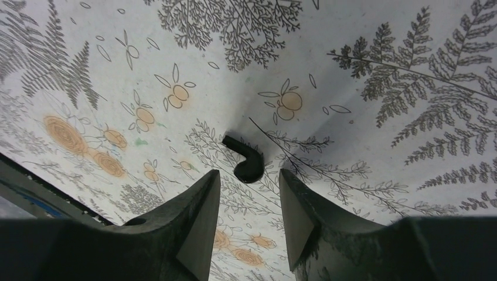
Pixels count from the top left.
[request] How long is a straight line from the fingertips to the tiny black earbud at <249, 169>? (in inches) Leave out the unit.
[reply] 0.2
